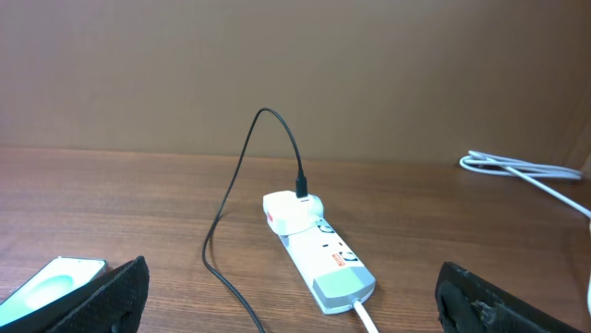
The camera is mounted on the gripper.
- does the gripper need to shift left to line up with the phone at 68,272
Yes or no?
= yes
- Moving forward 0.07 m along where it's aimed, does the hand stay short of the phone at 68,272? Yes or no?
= yes
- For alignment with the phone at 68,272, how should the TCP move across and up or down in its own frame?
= 0.247 m left, 0.170 m down
